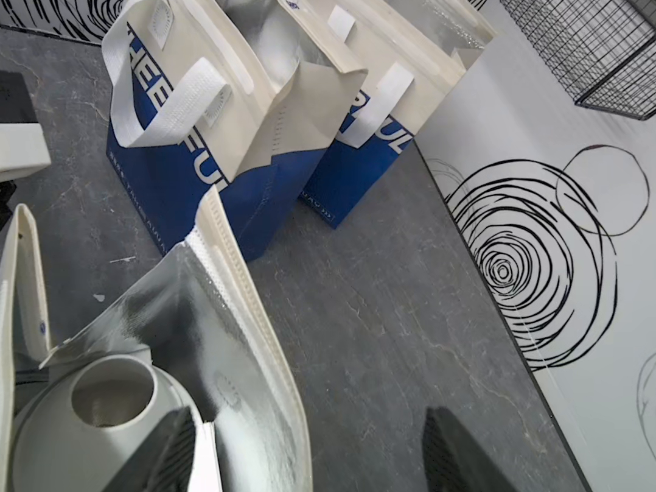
Prompt: Which of the two, the bag at (x=238, y=78) or the white handle at (x=372, y=115), is closer to the fingers of the gripper?
Options: the white handle | the bag
Response: the bag

